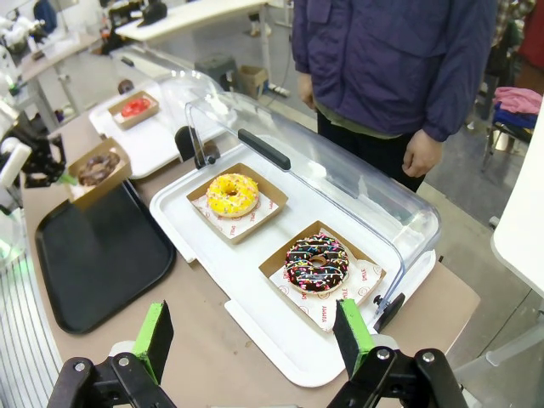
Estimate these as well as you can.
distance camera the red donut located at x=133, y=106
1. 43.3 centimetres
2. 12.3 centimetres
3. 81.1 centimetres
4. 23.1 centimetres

3. 81.1 centimetres

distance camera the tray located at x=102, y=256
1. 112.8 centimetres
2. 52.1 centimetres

2. 52.1 centimetres

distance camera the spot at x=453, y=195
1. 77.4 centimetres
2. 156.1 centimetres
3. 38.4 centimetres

2. 156.1 centimetres

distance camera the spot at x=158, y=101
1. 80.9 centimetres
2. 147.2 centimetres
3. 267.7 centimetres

1. 80.9 centimetres

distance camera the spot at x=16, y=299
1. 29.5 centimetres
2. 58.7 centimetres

2. 58.7 centimetres

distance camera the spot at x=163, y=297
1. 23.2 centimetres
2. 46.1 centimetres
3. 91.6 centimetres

2. 46.1 centimetres

